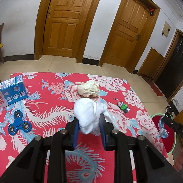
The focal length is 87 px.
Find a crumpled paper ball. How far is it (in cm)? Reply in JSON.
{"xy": [88, 89], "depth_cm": 25.7}
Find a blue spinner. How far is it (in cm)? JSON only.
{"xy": [19, 124], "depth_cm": 14.6}
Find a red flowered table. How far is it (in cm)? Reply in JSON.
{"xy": [46, 112], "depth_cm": 20.6}
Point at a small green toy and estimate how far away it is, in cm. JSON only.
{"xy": [123, 106], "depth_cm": 27.4}
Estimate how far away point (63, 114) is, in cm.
21.8
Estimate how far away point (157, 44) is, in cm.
145.7
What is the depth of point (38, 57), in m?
1.406
